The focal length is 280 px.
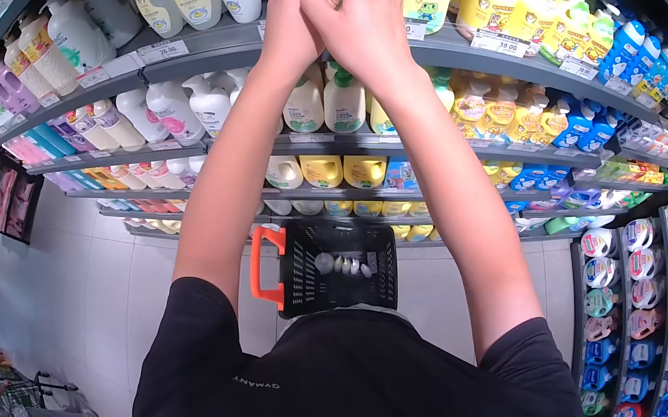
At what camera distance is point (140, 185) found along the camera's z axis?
943 millimetres

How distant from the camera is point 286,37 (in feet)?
0.770

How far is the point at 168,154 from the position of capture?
699mm

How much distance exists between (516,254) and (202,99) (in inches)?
24.12

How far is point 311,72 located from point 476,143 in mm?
412

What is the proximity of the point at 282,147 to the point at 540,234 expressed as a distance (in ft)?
6.146

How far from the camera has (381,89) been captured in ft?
0.728

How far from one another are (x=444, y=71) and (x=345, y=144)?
279 millimetres

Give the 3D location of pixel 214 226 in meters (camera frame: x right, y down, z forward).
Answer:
(-0.129, 0.021, 0.280)

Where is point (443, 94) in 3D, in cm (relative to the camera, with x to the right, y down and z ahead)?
(21.3, -22.0, 47.7)

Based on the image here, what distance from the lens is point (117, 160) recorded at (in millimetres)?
726

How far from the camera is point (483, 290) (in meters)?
0.260

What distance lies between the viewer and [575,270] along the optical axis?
1.546 m

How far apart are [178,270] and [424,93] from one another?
328 millimetres

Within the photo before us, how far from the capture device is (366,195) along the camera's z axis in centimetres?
95.0

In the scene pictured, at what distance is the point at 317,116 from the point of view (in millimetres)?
586

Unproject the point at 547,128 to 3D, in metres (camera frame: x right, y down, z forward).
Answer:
(0.539, -0.194, 0.528)
